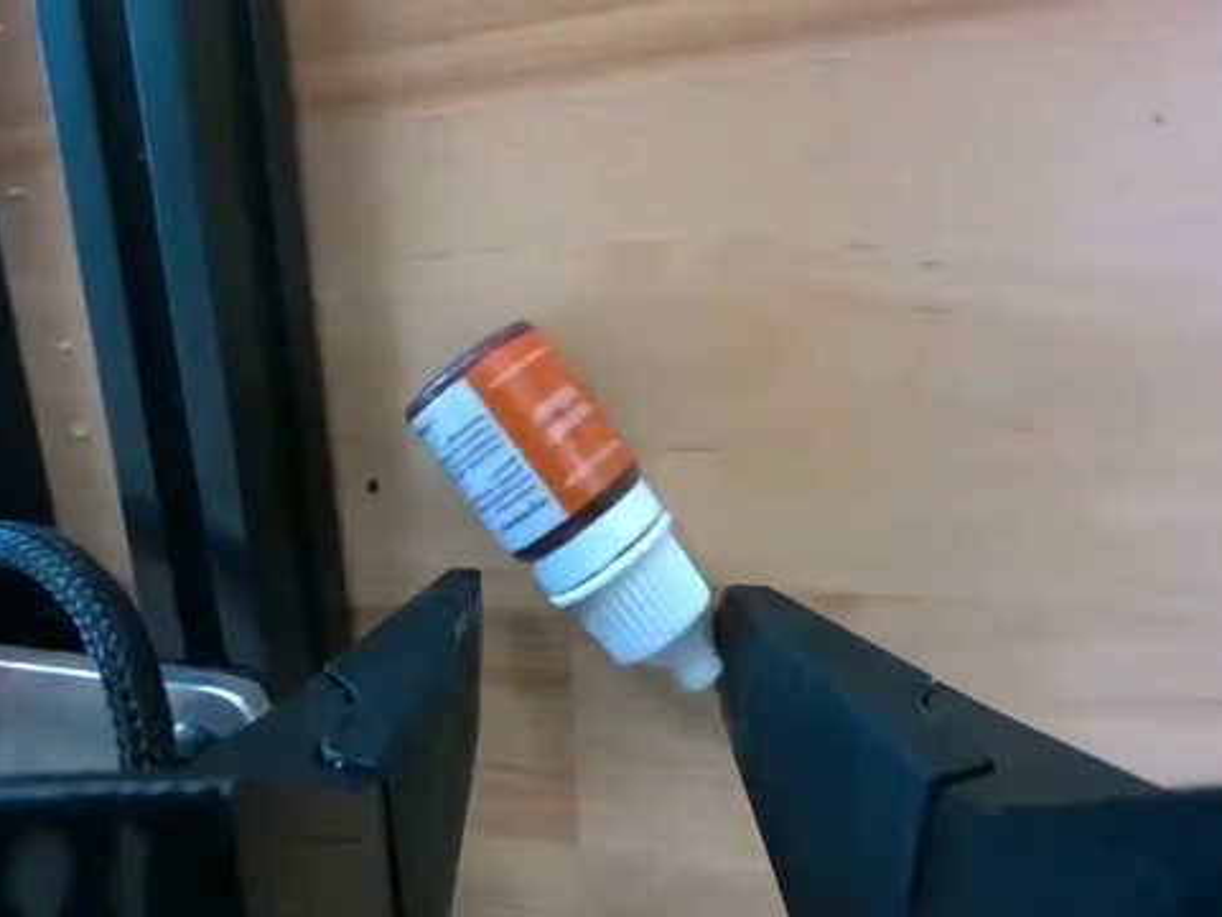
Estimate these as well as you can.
Q: How long is the orange-labelled bottle seen at column 551, row 485 from one end to the other? (Unit: meters)
A: Approximately 0.052 m.
Q: Width across the orange-labelled bottle seen at column 551, row 485, please. (Unit: meters)
A: 0.016 m wide.
Q: Say the depth of the frame rail seen at column 197, row 334. (Unit: meters)
A: Depth: 0.105 m.
Q: what's the real distance the orange-labelled bottle seen at column 551, row 485 to the frame rail seen at column 197, row 334
(Unit: meters)
A: Close to 0.050 m.
